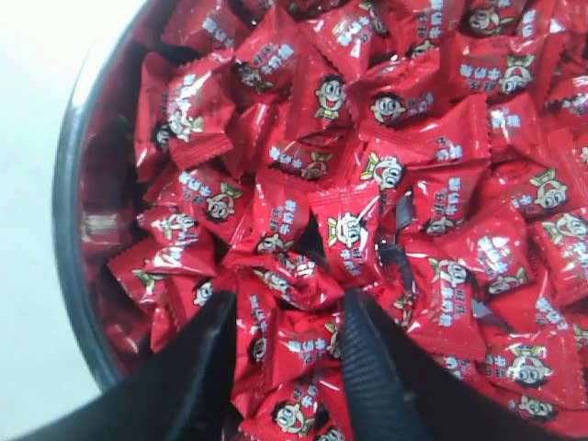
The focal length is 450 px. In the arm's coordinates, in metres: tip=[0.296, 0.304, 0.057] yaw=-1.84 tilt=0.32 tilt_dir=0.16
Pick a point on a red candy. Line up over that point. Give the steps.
Red candy: pixel (560, 234)
Spot straight below the gripper: (306, 277)
Offset right in the image ~ 0.090 m
Offset up in the image ~ 0.020 m
Image right, in the arm's axes = (cos(yaw), sin(yaw)) = (cos(-1.84), sin(-1.84)) = (-0.266, -0.964)
Image up, in the arm's axes = (-sin(yaw), cos(yaw)) = (0.964, -0.266)
Move = offset right * image right + offset up * image up = 0.090 * (-0.266, -0.964) + 0.020 * (0.964, -0.266) = (-0.005, -0.092) m
New position = tip + move = (0.296, 0.304) + (-0.005, -0.092) = (0.291, 0.212) m
Distance to move = sqrt((-0.005)**2 + (-0.092)**2) = 0.092 m
Lined up before moving (within 0.02 m)? 0.092 >= 0.02, so no
